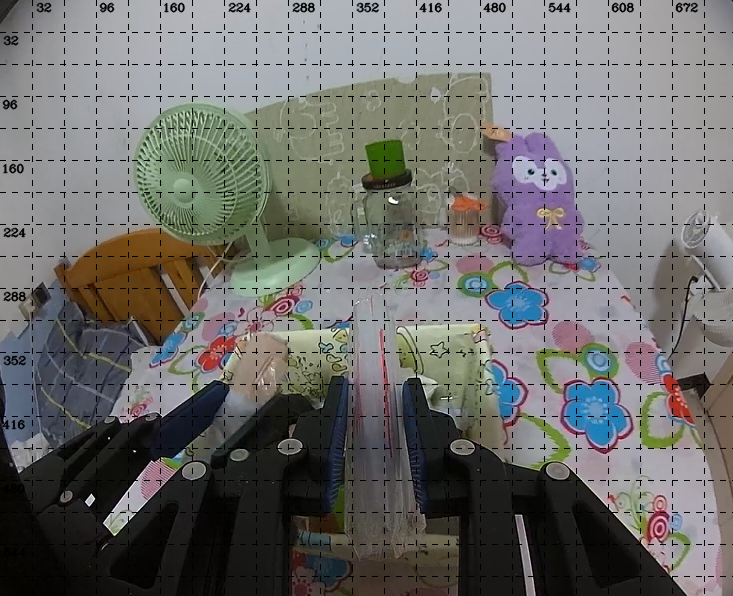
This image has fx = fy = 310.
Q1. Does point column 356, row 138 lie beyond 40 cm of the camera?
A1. yes

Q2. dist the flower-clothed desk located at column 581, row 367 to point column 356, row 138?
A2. 49.0 cm

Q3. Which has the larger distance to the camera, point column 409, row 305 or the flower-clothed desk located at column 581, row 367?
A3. point column 409, row 305

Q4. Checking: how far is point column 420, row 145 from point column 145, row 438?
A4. 54.3 cm

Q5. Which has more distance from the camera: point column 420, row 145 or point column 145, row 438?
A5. point column 420, row 145

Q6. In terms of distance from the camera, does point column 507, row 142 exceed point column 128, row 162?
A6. no

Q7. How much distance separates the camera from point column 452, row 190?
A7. 53.0 cm

